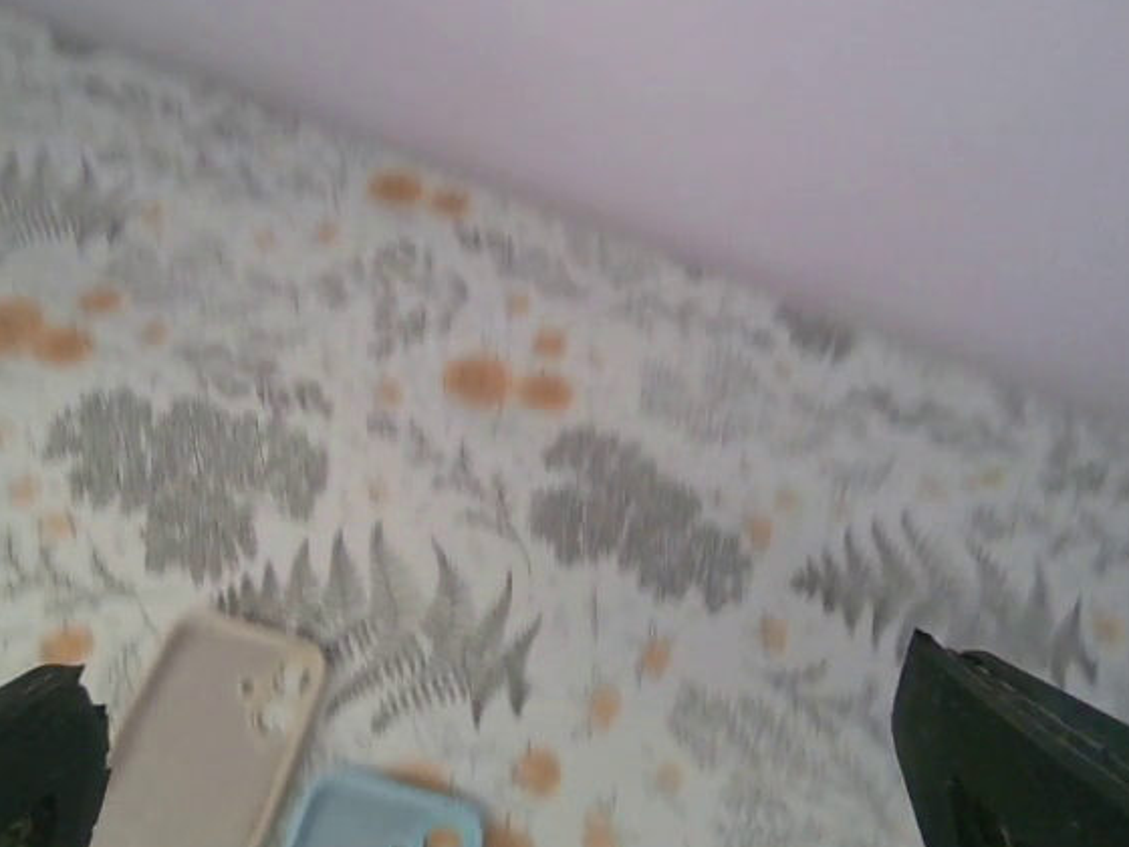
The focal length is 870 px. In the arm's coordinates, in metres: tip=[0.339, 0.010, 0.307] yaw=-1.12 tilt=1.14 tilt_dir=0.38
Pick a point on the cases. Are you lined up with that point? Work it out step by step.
Cases: at (196, 747)
Where the gripper would land if it went straight down: below the picture
Gap right in the picture: about -0.102 m
Gap up in the picture: about 0.086 m
Picture right, in the arm's axes = (cos(yaw), sin(yaw)) = (cos(-1.12), sin(-1.12)) = (0.436, -0.900)
Picture up, in the arm's axes = (-sin(yaw), cos(yaw)) = (0.900, 0.436)
Move = gap right * picture right + gap up * picture up = -0.102 * (0.436, -0.900) + 0.086 * (0.900, 0.436) = (0.033, 0.129) m
Goal = tip + move = (0.339, 0.010) + (0.033, 0.129) = (0.372, 0.139) m
Length of the move = sqrt(0.033^2 + 0.129^2) = 0.133 m
Lined up (within 0.02 m)? 0.133 >= 0.02, so no
